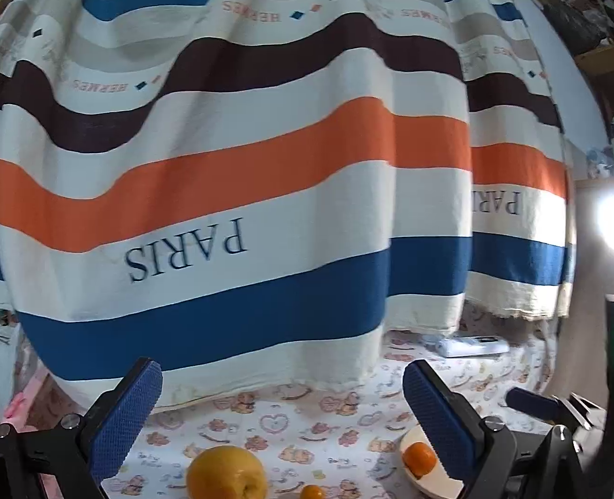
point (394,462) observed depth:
12.2 inches
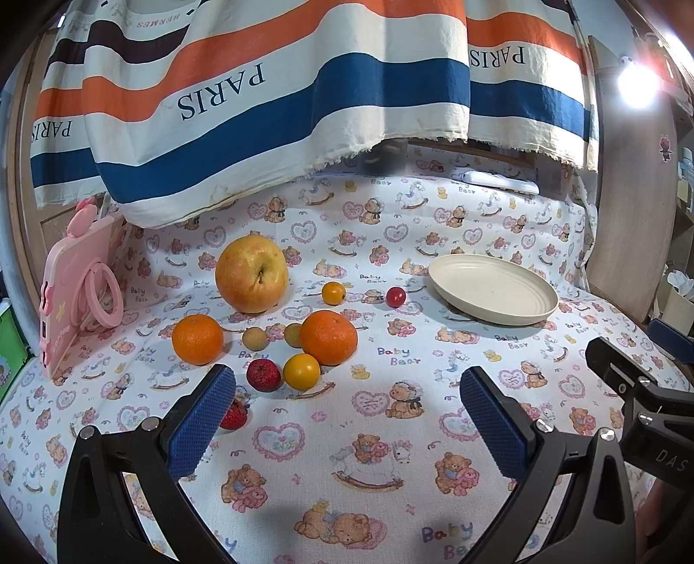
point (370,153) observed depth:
13.9 inches
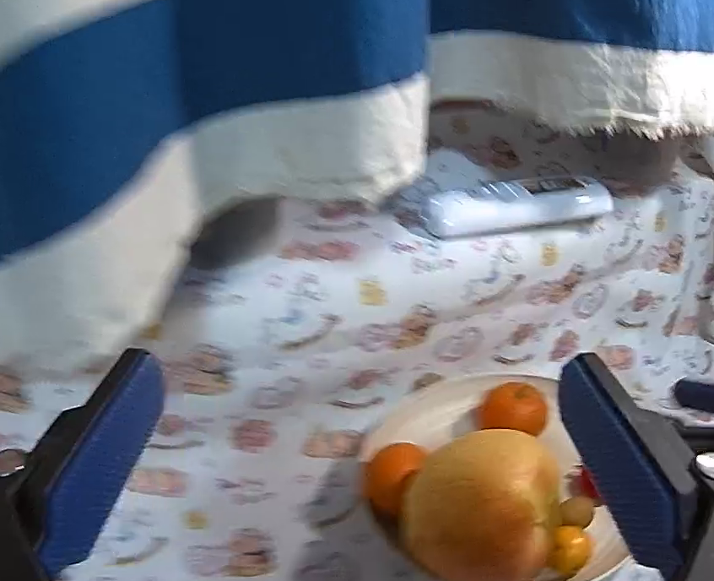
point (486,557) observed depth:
8.3 inches
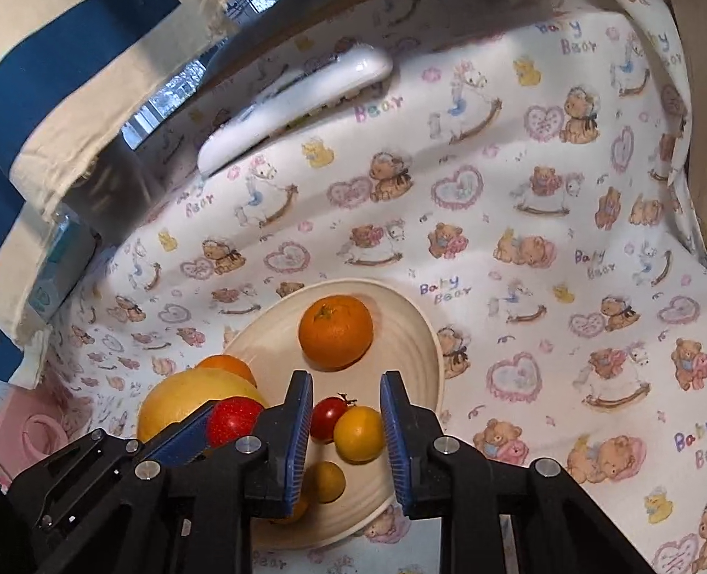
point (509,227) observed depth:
8.8 inches
